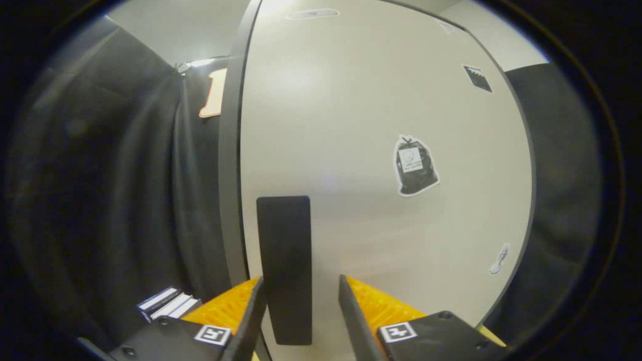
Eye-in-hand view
Operator: What's the distance to the small striped box at (168, 304) from the camera position? I need it in meters.
Robot: 0.286
Operator: How much distance separates the camera from pixel (211, 139)? I need it in meters.
Robot: 0.715
Operator: What is the depth value of pixel (198, 253)? I need it in meters.
Robot: 0.663
Operator: Distance of pixel (152, 274) from the lens? I need it in meters.
Robot: 0.482
Operator: What distance is pixel (187, 300) from the camera at? I need it in meters.
Robot: 0.338
